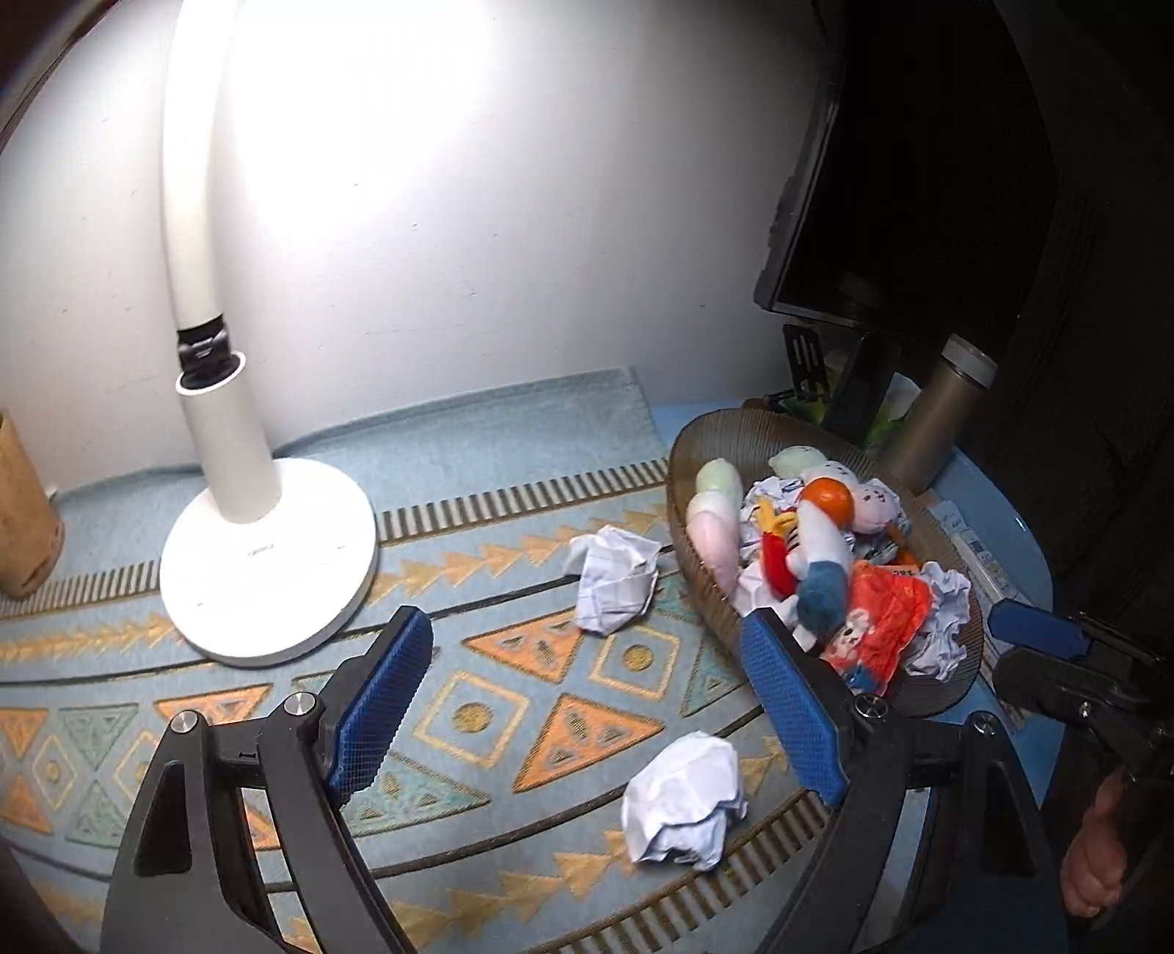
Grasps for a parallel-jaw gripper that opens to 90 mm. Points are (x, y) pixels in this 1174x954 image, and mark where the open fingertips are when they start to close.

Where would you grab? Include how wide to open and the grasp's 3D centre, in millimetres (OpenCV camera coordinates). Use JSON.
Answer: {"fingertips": [[549, 556], [666, 606]], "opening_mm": 79, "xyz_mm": [16, 57, 275]}

